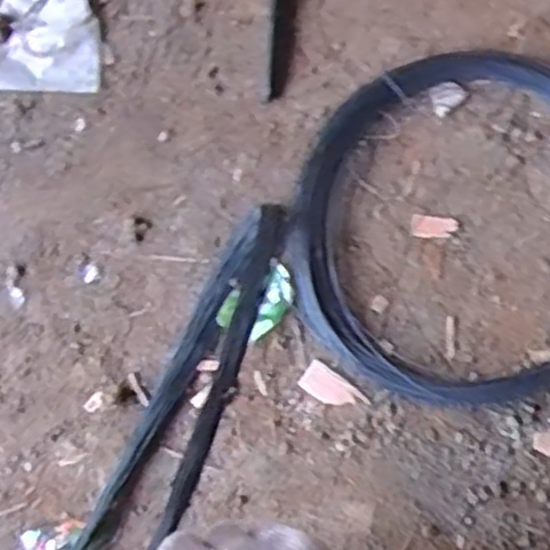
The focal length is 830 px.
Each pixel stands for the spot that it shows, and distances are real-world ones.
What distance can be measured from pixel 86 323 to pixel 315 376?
207mm

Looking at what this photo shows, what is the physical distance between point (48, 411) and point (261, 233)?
9.59 inches

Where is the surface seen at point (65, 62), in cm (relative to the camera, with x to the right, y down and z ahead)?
(-19.5, -19.9, 77.7)

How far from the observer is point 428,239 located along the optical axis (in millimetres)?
708

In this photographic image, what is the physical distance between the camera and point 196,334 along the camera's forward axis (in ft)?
2.305

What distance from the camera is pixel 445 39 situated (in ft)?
2.469

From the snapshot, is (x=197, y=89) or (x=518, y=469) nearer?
(x=518, y=469)

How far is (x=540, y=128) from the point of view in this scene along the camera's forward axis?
0.729m

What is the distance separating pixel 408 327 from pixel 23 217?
0.361m

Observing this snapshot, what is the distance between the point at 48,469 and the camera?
0.717 metres

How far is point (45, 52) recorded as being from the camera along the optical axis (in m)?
0.779

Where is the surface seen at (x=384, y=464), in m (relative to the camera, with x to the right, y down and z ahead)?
(0.090, 0.156, 0.681)

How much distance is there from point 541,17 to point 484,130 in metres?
0.126

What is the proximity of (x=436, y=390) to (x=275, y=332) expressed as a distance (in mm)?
144

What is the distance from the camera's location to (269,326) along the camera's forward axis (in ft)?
2.309

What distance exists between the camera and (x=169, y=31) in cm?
78.6

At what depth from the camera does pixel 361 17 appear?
2.508 ft

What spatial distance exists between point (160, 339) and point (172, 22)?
0.995ft

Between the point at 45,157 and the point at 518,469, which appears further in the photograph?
the point at 45,157

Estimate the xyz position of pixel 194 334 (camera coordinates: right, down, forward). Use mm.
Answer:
(-67, 50, 703)

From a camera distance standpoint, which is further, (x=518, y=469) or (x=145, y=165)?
(x=145, y=165)
